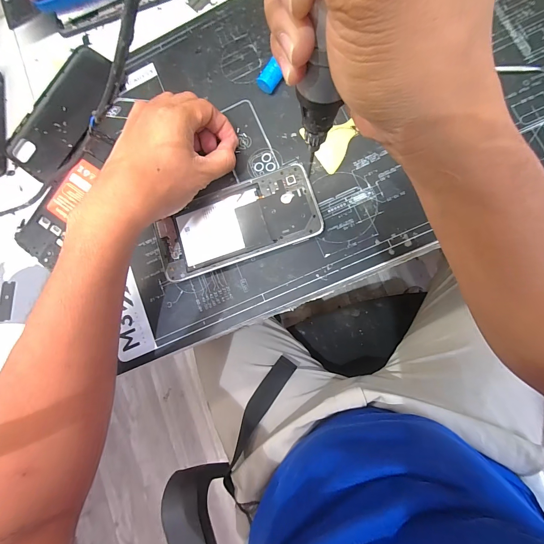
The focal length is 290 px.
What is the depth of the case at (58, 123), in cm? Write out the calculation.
Opposite edges: (105, 57), (23, 169)
Actual span across the line of sight ≈ 16.2 cm
Apparent span = √((105 − 23)² + (169 − 57)²) = 139 px
Distance from the camera = focal length × actual span / apparent span = 290 × 16.2 / 139 = 33.8 cm
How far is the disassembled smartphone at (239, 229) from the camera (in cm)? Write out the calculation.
Opposite edges: (159, 250), (314, 195)
Actual span across the line of sight ≈ 16.4 cm
Apparent span = √((314 − 159)² + (250 − 195)²) = 164 px
Distance from the camera = focal length × actual span / apparent span = 290 × 16.4 / 164 = 29.0 cm
